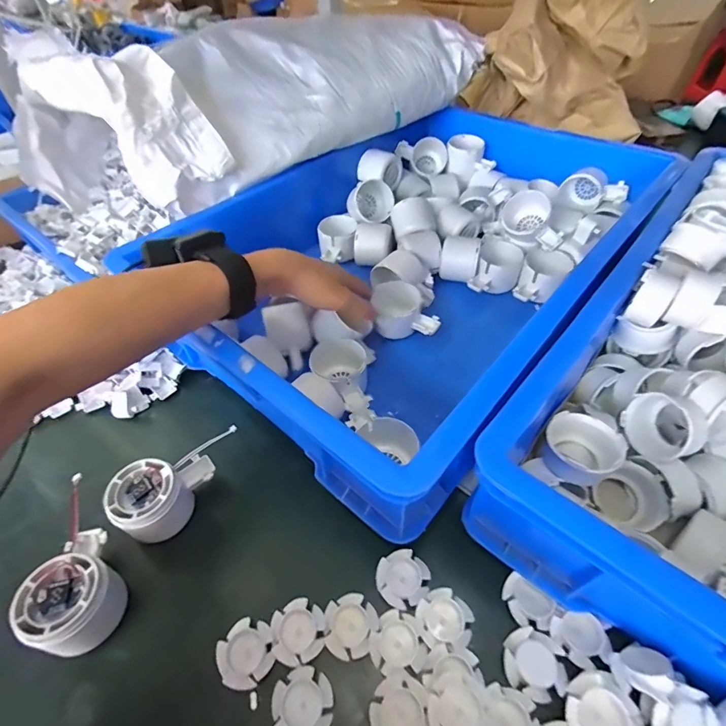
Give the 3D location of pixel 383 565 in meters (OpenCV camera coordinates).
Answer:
(0.017, 0.164, 0.328)

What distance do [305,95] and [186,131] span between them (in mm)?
176

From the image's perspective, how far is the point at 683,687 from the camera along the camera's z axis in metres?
0.259

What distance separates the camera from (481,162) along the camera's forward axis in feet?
2.111

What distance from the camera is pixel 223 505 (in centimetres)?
38.2

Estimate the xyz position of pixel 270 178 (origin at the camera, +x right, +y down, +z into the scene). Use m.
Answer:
(-0.120, -0.239, 0.525)

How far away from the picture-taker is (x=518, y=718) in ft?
0.875

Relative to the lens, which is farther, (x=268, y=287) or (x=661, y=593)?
(x=268, y=287)

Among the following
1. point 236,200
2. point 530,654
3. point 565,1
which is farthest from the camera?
point 565,1

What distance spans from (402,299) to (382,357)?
7.3cm

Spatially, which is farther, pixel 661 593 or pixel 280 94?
pixel 280 94

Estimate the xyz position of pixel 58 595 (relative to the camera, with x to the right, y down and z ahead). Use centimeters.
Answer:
(-21.6, 16.5, 28.7)

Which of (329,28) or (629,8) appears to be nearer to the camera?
(629,8)

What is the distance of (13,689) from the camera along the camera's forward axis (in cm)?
29.1

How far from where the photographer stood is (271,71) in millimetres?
529

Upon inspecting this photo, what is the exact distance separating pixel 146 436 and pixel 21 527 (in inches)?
5.00

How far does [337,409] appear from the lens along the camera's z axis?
15.61 inches

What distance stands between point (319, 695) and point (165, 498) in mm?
184

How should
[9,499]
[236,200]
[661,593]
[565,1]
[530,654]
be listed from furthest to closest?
1. [565,1]
2. [236,200]
3. [9,499]
4. [530,654]
5. [661,593]

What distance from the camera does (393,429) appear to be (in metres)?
0.367

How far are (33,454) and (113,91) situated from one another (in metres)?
0.374

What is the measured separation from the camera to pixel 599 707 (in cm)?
26.7

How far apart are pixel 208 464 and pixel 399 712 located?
24.1 centimetres
